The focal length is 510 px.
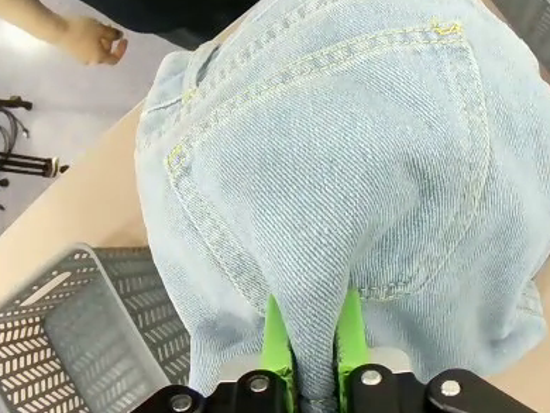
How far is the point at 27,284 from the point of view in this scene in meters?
0.458

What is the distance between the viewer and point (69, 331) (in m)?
0.585

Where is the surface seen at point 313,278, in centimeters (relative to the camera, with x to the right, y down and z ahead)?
(1.0, 1.8, 12.6)

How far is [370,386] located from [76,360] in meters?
0.573

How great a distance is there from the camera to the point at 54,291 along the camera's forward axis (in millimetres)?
520

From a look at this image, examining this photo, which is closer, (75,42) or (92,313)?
(92,313)

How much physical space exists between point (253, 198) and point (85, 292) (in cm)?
50.7

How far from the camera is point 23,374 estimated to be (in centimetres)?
52.3

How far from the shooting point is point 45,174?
1541mm

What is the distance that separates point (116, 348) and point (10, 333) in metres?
0.131

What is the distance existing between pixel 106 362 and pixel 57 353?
0.076 meters

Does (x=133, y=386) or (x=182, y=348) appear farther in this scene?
(x=133, y=386)

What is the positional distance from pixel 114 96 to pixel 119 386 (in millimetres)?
1170

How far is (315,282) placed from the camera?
0.412ft

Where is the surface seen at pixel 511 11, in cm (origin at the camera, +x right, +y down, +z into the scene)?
(22.5, -18.2, 42.3)

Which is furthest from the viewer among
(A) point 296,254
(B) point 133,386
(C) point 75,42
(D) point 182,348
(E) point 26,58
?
(E) point 26,58

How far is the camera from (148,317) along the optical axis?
0.456 metres

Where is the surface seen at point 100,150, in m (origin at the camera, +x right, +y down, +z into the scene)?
(-0.205, -0.064, 0.574)

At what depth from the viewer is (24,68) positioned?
1.649 metres

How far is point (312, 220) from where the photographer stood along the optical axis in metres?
0.127

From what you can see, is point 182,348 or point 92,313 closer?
point 182,348

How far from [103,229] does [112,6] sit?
274 millimetres

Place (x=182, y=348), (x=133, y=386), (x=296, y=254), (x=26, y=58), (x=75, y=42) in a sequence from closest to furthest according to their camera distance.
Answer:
(x=296, y=254) < (x=182, y=348) < (x=133, y=386) < (x=75, y=42) < (x=26, y=58)
